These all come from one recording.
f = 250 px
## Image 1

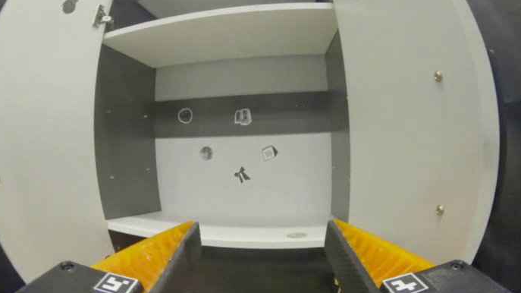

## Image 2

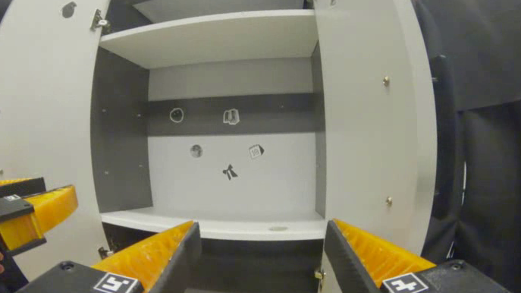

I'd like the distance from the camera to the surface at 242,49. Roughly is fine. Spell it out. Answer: fifty-six centimetres
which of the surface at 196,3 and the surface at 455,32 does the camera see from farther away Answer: the surface at 455,32
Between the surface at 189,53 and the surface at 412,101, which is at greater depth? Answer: the surface at 189,53
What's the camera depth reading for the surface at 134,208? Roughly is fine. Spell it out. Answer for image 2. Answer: sixty-two centimetres
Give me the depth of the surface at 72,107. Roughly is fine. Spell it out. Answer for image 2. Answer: thirty-eight centimetres
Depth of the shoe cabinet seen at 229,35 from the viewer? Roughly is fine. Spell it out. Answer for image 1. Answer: forty-six centimetres
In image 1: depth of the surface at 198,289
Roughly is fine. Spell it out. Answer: fifty-four centimetres
